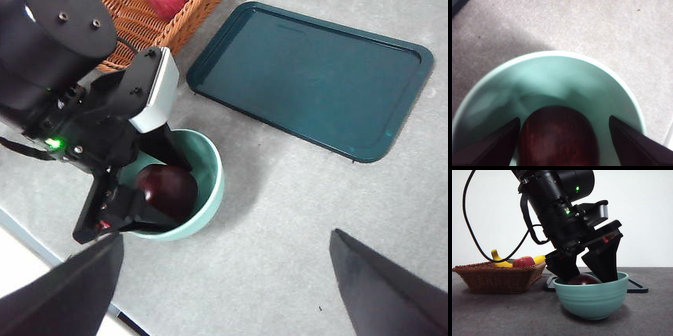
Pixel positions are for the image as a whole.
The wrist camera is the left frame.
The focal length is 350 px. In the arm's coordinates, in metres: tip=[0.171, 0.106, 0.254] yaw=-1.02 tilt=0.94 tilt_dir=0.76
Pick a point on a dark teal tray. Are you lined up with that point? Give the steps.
Dark teal tray: at (314, 76)
Where the gripper would land, going straight down: (295, 318)
Error right in the picture ≈ 0.049 m
Error up in the picture ≈ 0.268 m
Picture right, in the arm's axes = (cos(yaw), sin(yaw)) = (cos(-1.02), sin(-1.02)) = (0.523, -0.852)
Picture up, in the arm's axes = (-sin(yaw), cos(yaw)) = (0.852, 0.523)
Move = error right × picture right + error up × picture up = 0.049 × (0.523, -0.852) + 0.268 × (0.852, 0.523) = (0.254, 0.098) m
Goal = tip + move = (0.171, 0.106) + (0.254, 0.098) = (0.425, 0.204) m
Length of the move = √(0.254² + 0.098²) = 0.272 m
Lined up (within 0.02 m)? 0.272 ≥ 0.02, so no
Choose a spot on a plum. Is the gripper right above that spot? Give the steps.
Plum: at (166, 190)
Where the gripper would land, going straight down: (295, 318)
Error right in the picture ≈ -0.100 m
Error up in the picture ≈ 0.101 m
Picture right, in the arm's axes = (cos(yaw), sin(yaw)) = (cos(-1.02), sin(-1.02)) = (0.523, -0.852)
Picture up, in the arm's axes = (-sin(yaw), cos(yaw)) = (0.852, 0.523)
Move = error right × picture right + error up × picture up = -0.100 × (0.523, -0.852) + 0.101 × (0.852, 0.523) = (0.034, 0.138) m
Goal = tip + move = (0.171, 0.106) + (0.034, 0.138) = (0.205, 0.244) m
Length of the move = √(0.034² + 0.138²) = 0.142 m
Lined up (within 0.02 m)? 0.142 ≥ 0.02, so no
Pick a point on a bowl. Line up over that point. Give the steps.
Bowl: at (210, 166)
Where the gripper would land, going straight down: (295, 318)
Error right in the picture ≈ -0.070 m
Error up in the picture ≈ 0.142 m
Picture right, in the arm's axes = (cos(yaw), sin(yaw)) = (cos(-1.02), sin(-1.02)) = (0.523, -0.852)
Picture up, in the arm's axes = (-sin(yaw), cos(yaw)) = (0.852, 0.523)
Move = error right × picture right + error up × picture up = -0.070 × (0.523, -0.852) + 0.142 × (0.852, 0.523) = (0.084, 0.134) m
Goal = tip + move = (0.171, 0.106) + (0.084, 0.134) = (0.255, 0.240) m
Length of the move = √(0.084² + 0.134²) = 0.158 m
Lined up before the move (within 0.02 m)? 0.158 ≥ 0.02, so no
